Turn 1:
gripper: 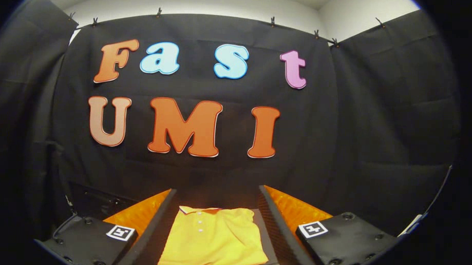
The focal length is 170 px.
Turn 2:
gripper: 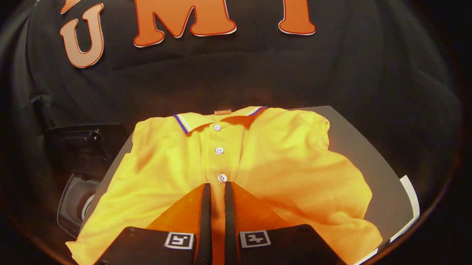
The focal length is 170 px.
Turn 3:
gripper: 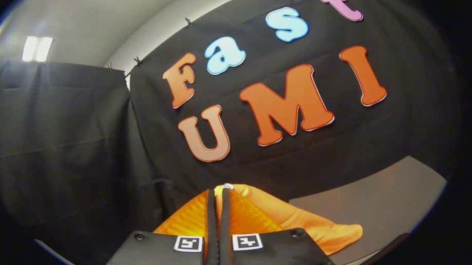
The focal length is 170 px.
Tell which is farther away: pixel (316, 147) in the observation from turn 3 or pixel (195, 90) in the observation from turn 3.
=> pixel (195, 90) in the observation from turn 3
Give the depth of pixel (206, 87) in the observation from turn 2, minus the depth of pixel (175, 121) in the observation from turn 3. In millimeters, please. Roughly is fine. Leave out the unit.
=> -382
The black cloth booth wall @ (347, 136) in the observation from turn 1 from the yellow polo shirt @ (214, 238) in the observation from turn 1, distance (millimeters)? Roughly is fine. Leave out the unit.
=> 1026
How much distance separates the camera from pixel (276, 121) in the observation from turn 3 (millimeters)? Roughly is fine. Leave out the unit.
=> 768
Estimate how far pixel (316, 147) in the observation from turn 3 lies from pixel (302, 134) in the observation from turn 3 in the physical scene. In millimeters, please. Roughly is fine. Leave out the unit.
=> 100
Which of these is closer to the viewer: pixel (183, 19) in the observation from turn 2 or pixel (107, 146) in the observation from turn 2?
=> pixel (183, 19) in the observation from turn 2
